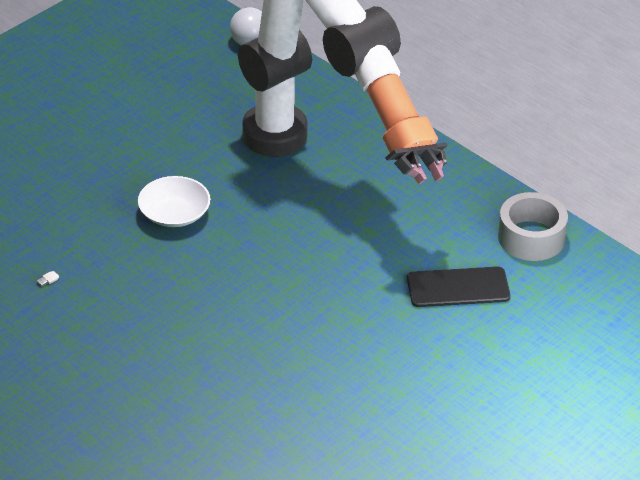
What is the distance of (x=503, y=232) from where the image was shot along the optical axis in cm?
335.6

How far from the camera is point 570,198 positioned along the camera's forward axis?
4807 mm

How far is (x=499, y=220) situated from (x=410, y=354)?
29.4 cm

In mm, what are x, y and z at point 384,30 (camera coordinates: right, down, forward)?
(95, -308, 3268)

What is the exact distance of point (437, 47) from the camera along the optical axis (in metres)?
5.192

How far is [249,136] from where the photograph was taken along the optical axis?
3514 mm

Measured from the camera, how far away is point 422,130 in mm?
3227

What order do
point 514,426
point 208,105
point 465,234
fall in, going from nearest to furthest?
point 514,426 < point 465,234 < point 208,105

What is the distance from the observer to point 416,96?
5.057 metres

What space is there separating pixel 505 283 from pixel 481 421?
276 mm

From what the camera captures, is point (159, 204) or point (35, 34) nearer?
point (159, 204)

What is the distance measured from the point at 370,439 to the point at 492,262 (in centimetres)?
40.9

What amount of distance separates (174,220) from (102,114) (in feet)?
0.946

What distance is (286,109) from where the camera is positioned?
348.9 cm

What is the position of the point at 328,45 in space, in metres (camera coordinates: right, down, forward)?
(0.013, -0.288, 3.290)

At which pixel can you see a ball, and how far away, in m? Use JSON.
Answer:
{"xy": [245, 25], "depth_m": 3.684}

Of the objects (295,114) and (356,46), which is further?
(295,114)

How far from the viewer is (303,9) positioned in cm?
529.2
